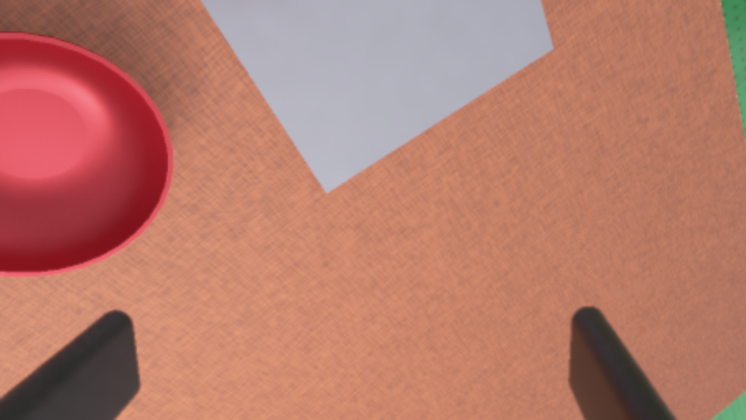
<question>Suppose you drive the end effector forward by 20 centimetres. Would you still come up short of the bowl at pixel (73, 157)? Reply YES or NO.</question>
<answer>YES.</answer>
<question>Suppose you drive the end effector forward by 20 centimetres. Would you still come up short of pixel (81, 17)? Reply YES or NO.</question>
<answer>YES.</answer>
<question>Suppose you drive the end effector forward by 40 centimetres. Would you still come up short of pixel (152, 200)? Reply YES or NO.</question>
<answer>NO.</answer>
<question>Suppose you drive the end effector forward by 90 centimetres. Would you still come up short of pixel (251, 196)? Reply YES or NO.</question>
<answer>NO.</answer>
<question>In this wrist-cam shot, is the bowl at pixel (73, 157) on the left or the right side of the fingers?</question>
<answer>Left, no doubt.</answer>
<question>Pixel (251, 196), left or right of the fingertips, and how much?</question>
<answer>My estimate is 118 millimetres left.</answer>
